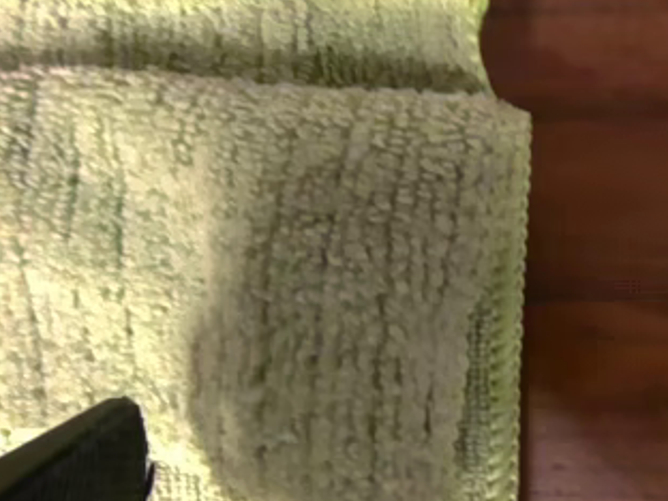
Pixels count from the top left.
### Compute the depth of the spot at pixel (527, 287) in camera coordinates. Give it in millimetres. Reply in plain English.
I'd say 114 mm.

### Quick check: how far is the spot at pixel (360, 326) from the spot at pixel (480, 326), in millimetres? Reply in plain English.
Just about 19 mm.

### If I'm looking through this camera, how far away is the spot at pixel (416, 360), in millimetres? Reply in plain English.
102 mm or so.

